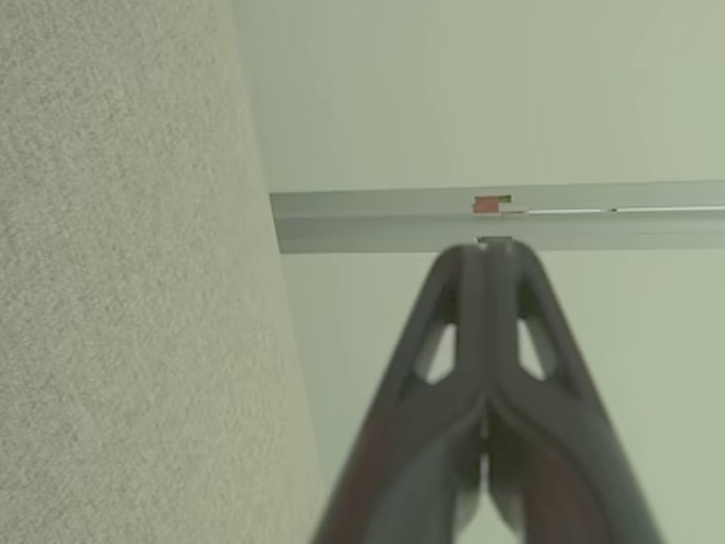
Q1. For this photo, is the point at (x=125, y=173) or the point at (x=702, y=345) closer to the camera? Reply in plain English.
A1. It looks like the point at (x=125, y=173) is nearer.

Q2. So how far away from us is the point at (x=235, y=523) in this picture, in inches? No need to be exact. Reply in plain English.
A2. Its depth is about 17 inches.

Q3. Please tell me the depth of the point at (x=400, y=198) as seen from the camera. Report lengths in inches. No need to be exact. Reply in plain English.
A3. Looks like 33 inches.

Q4. The point at (x=166, y=86) is less than 10 inches from camera, true? Write 1 for yes and 0 for no.
A4. 0

Q5. How far do you reckon the point at (x=340, y=212) is from the point at (x=224, y=352), in inches? No need to be exact. Reply in plain English.
A5. They're about 18 inches apart.

Q6. In this image, which is closer: the point at (x=224, y=352) or the point at (x=340, y=212)? Reply in plain English.
A6. The point at (x=224, y=352).

Q7. Using depth, how far is the point at (x=235, y=523) from the point at (x=400, y=198), in inches? No need to be exact. Reply in plain English.
A7. Close to 19 inches.

